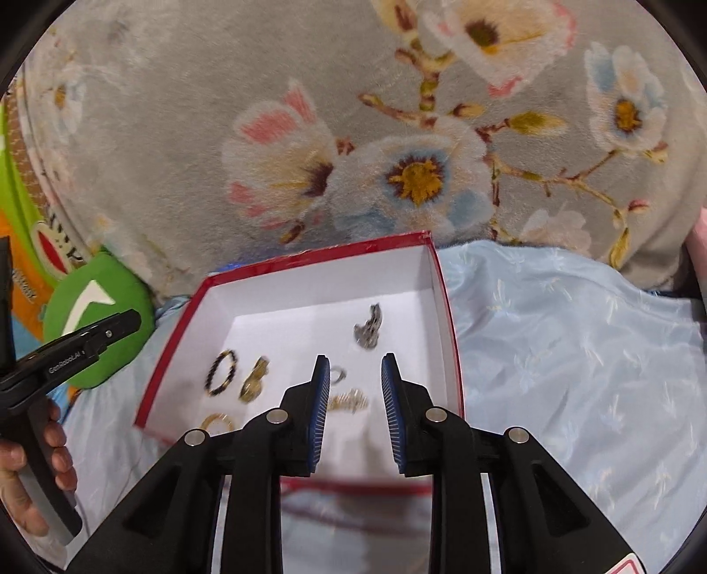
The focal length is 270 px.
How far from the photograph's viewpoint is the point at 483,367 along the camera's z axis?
0.265 meters

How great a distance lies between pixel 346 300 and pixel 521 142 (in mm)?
306

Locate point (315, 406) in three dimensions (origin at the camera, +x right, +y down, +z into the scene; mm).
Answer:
(-13, 36, 84)

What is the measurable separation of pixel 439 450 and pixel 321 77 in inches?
12.17

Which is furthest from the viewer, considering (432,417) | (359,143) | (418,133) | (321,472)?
(359,143)

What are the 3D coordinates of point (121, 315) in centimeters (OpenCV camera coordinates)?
(-18.3, 1.5, 15.6)

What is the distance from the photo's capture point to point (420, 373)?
0.893 ft

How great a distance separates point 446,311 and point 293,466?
0.609ft

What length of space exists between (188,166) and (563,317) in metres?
0.517

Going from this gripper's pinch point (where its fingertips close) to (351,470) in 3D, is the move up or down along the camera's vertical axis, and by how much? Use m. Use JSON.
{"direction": "down", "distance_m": 0.125}

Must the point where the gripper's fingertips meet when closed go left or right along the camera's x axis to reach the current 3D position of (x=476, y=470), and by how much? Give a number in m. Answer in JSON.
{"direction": "right", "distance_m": 0.029}

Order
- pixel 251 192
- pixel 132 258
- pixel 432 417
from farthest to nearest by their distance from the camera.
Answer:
pixel 132 258 → pixel 251 192 → pixel 432 417

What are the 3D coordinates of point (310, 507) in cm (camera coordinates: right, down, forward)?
(-4.1, 19.6, 19.7)

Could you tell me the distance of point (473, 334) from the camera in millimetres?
285

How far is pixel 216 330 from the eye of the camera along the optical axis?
1.233 feet

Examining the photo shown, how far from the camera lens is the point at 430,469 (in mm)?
64

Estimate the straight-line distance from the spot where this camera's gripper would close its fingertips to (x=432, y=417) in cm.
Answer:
5.9

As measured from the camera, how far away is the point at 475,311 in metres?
0.298

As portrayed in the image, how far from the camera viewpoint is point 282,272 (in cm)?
34.7

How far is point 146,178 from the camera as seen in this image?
0.307 metres

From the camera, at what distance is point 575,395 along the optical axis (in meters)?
0.201

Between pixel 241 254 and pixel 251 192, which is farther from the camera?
pixel 241 254

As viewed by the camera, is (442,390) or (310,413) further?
(442,390)

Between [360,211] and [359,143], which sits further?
[360,211]

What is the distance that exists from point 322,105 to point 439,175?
0.154 meters

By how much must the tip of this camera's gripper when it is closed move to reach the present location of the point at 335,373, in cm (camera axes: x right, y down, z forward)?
(-2.4, 5.0, 17.2)

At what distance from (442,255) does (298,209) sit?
20.7cm
